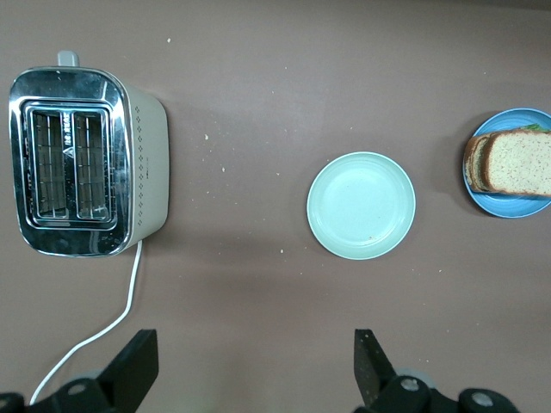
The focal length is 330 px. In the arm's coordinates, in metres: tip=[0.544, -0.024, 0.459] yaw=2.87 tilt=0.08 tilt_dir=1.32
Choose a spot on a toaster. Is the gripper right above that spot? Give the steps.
Toaster: at (86, 164)
Going straight down, the gripper lands at: (272, 201)
Error right in the image ≈ -0.243 m
Error up in the image ≈ 0.080 m
Image right, in the arm's axes = (cos(yaw), sin(yaw)) = (cos(2.87), sin(2.87)) = (-0.963, 0.268)
Image up, in the arm's axes = (-sin(yaw), cos(yaw)) = (-0.268, -0.963)
Move = error right × image right + error up × image up = -0.243 × (-0.963, 0.268) + 0.080 × (-0.268, -0.963) = (0.213, -0.142) m
Goal = tip + move = (0.544, -0.024) + (0.213, -0.142) = (0.757, -0.166) m
Length of the move = √(0.213² + (-0.142)²) = 0.256 m
Lined up (within 0.02 m)? 0.256 ≥ 0.02, so no
